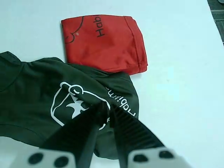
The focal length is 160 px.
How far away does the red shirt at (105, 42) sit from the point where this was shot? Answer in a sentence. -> It's 32.9 centimetres away.
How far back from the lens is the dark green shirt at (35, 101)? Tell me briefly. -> 30.0 centimetres from the camera.
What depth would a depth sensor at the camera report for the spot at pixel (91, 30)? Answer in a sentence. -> I'd estimate 33.4 centimetres.
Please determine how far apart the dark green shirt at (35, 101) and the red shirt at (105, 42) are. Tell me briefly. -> Somewhere around 18.0 centimetres.
